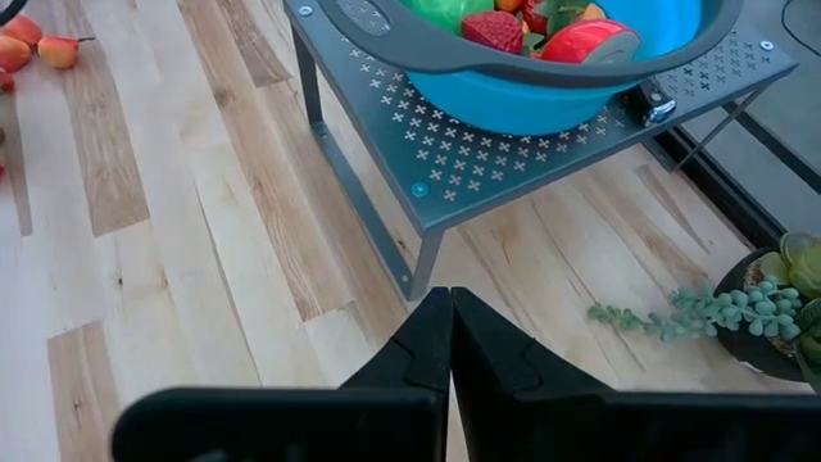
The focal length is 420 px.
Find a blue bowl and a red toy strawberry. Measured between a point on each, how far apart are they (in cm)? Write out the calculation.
Blue bowl: pixel (515, 108), depth ≈ 21.0 cm
Red toy strawberry: pixel (491, 27), depth ≈ 22.7 cm
Difference across the image ≈ 5.0 cm
Depth difference = 22.7 - 21.0 = 1.7 cm
Distance = √(difference across the image² + depth difference²) = √(5.0² + 1.7²) = 5.3 cm
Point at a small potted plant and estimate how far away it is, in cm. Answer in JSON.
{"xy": [760, 312], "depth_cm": 28.1}
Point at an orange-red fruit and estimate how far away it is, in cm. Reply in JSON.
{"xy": [21, 27], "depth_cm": 43.2}
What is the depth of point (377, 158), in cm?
24.8
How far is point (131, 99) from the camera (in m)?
0.426
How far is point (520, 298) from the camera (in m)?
0.353
